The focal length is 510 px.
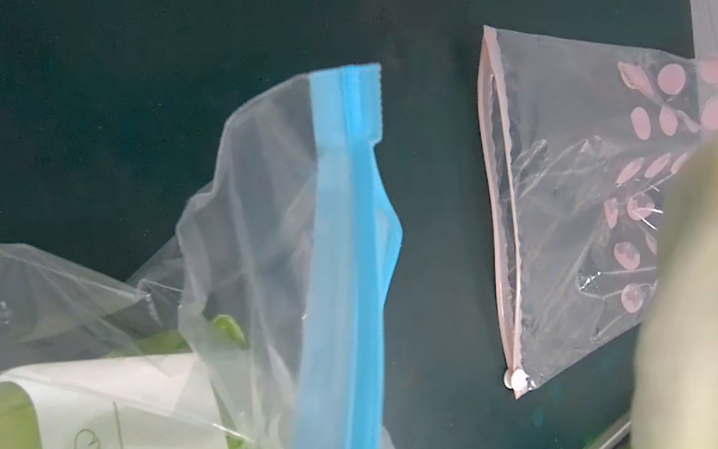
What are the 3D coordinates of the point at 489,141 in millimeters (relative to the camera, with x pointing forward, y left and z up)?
(375, -93, 53)

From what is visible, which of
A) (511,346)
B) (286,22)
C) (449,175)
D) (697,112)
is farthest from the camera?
(697,112)

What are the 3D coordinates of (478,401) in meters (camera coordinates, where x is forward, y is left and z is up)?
(0.376, -0.091, -0.127)

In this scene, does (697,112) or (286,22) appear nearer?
(286,22)

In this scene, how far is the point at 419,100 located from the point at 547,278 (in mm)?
173

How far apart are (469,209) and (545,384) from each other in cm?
16.4

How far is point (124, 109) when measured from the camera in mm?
247

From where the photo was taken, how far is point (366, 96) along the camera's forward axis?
0.309 ft

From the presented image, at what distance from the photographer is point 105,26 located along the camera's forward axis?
0.245m

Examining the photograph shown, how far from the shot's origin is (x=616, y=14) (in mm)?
480

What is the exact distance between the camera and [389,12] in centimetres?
33.7

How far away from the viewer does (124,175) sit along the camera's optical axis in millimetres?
246

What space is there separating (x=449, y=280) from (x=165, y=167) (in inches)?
7.93

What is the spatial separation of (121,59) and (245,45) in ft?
0.208

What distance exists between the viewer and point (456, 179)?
1.201 ft

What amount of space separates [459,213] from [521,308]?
3.61 inches

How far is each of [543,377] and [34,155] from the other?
1.233 ft

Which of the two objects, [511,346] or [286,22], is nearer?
[286,22]

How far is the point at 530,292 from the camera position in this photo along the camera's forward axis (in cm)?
39.9

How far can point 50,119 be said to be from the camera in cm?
23.0

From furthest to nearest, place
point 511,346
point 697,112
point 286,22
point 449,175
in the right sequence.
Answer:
point 697,112
point 511,346
point 449,175
point 286,22

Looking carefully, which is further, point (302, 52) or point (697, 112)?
point (697, 112)

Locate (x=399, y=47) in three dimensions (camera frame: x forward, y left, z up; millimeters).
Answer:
(341, -25, 102)
